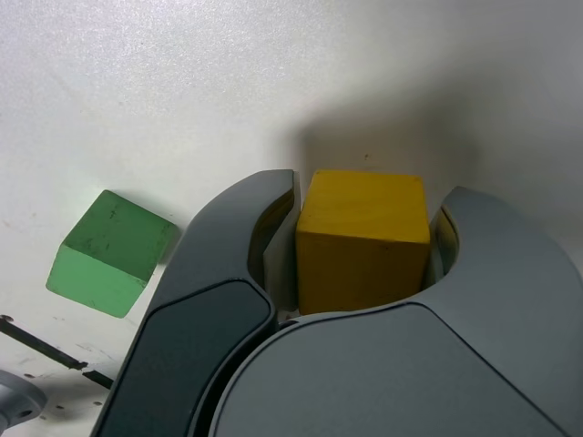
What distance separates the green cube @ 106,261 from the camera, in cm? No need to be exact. 16 centimetres
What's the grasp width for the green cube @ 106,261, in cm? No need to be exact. 4 centimetres
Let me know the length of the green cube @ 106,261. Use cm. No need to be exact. 5 centimetres
